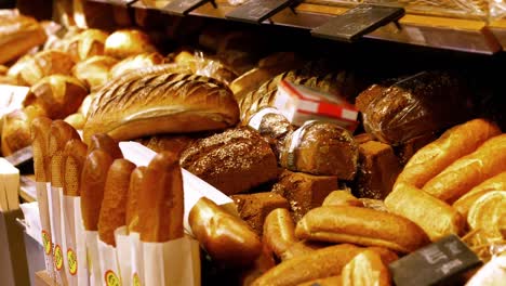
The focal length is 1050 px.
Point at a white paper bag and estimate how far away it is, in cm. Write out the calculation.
Pixel: (45, 225)
Opposite edges: (41, 182), (51, 277)
Size in the image = sqrt((51 - 41)^2 + (277 - 182)^2) = 96 px
Physical size ≈ 18.8 cm
Distance = focal length * physical size / size in the image = 1050 * 18.8 / 96 = 205.6 cm
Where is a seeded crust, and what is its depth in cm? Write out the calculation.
Pixel: (231, 160)
Opposite edges: (181, 158), (276, 161)
Size in the image = sqrt((276 - 181)^2 + (161 - 158)^2) = 95 px
Physical size ≈ 19.2 cm
Distance = focal length * physical size / size in the image = 1050 * 19.2 / 95 = 212.2 cm
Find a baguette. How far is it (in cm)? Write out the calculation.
Pixel: (361, 228)
Opposite edges: (298, 221), (427, 237)
Size in the image = sqrt((427 - 298)^2 + (237 - 221)^2) = 130 px
Physical size ≈ 21.4 cm
Distance = focal length * physical size / size in the image = 1050 * 21.4 / 130 = 172.8 cm
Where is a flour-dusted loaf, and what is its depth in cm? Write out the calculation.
Pixel: (160, 105)
Opposite edges: (89, 111), (235, 100)
Size in the image = sqrt((235 - 89)^2 + (111 - 100)^2) = 146 px
Physical size ≈ 31.2 cm
Distance = focal length * physical size / size in the image = 1050 * 31.2 / 146 = 224.4 cm
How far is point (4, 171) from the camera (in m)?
2.521
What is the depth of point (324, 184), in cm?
204.1
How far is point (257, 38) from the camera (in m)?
2.899
